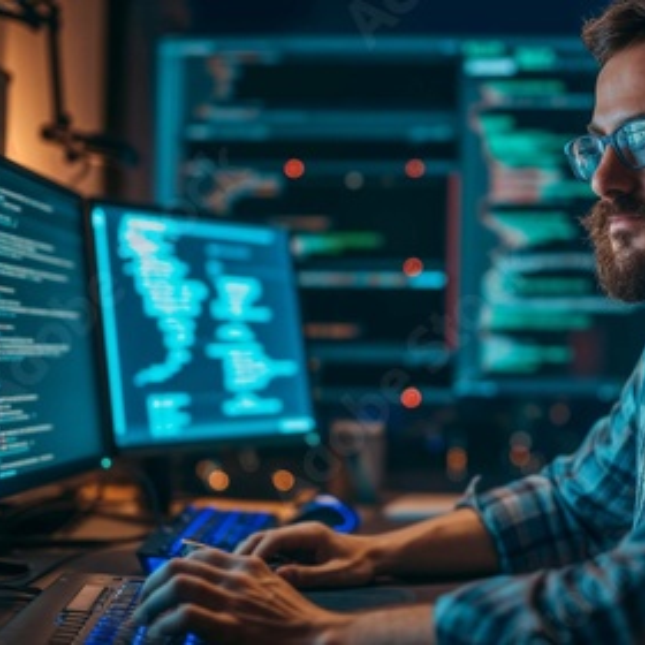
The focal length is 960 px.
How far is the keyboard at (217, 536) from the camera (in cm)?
121.2
